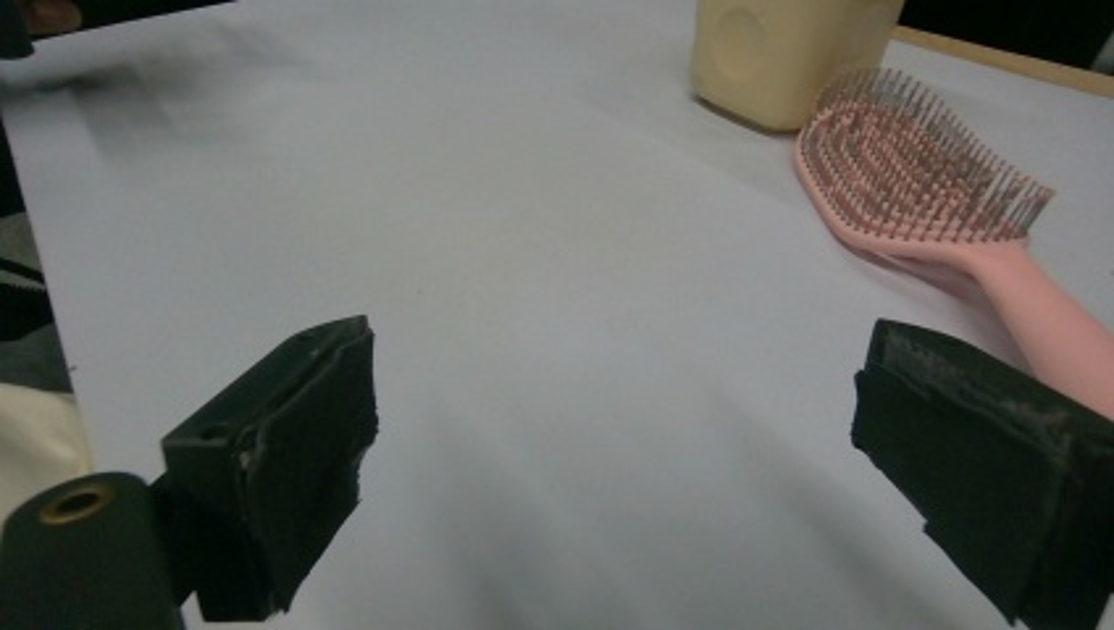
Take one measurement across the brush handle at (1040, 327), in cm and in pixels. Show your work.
True size ≈ 2.3 cm
Edge pixels: (1020, 348), (1070, 297)
Apparent size = √((1070 - 1020)² + (348 - 297)²) = 71 px
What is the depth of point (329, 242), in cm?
24.9
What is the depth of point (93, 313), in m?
0.223
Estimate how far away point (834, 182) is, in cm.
25.5
